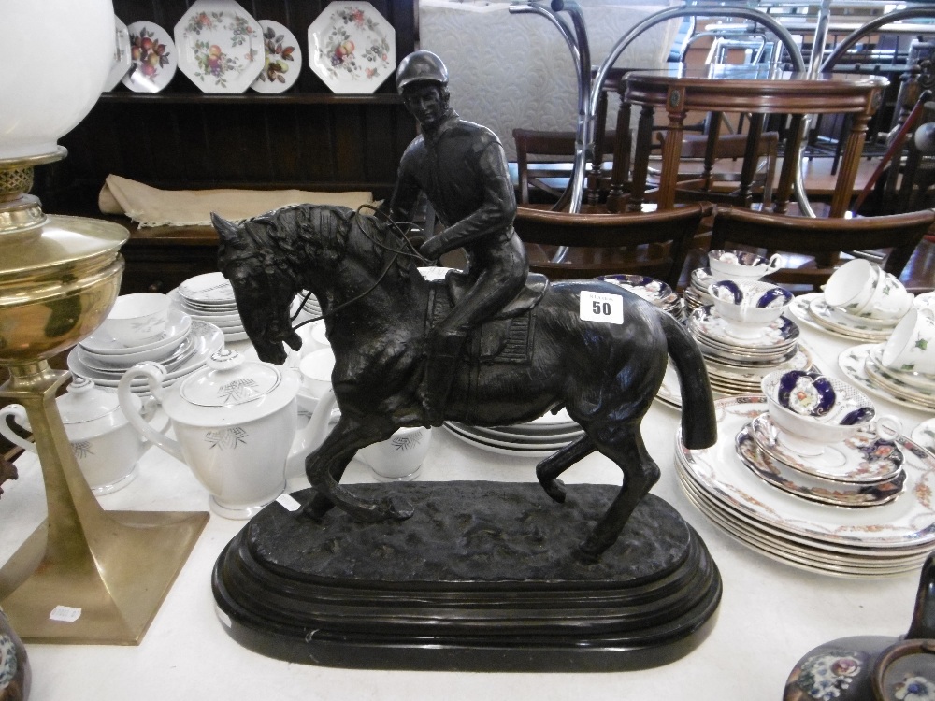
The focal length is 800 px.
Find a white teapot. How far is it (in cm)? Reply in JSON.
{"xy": [233, 427], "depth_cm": 75.1}
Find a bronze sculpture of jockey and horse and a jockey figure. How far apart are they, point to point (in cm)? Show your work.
Bronze sculpture of jockey and horse: pixel (461, 327), depth ≈ 65.4 cm
Jockey figure: pixel (463, 214), depth ≈ 66.5 cm
Gap across the image ≈ 9.4 cm
Depth gap = 66.5 − 65.4 = 1.1 cm
Total distance = √(gap across the image² + depth gap²) = √(9.4² + 1.1²) = 9.5 cm
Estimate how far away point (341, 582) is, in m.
0.700
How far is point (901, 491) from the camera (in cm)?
78.5
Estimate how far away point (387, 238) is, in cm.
65.9
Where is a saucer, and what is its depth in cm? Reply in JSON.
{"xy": [813, 483], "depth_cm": 79.2}
